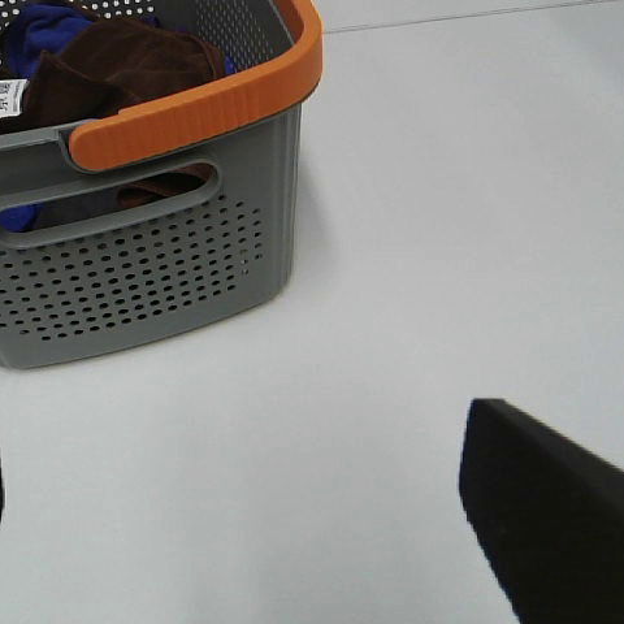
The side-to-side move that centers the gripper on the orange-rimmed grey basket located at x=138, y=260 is 5 centimeters left.
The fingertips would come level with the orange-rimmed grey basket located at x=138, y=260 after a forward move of 25 centimeters.
